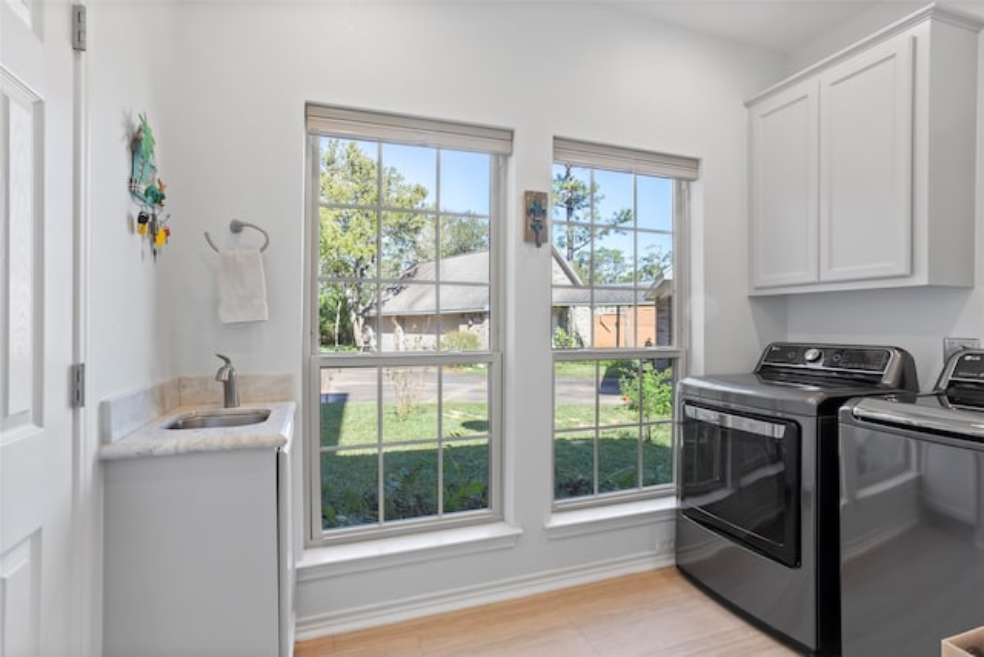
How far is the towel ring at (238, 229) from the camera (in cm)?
189.8
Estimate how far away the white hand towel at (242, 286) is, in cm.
185.5
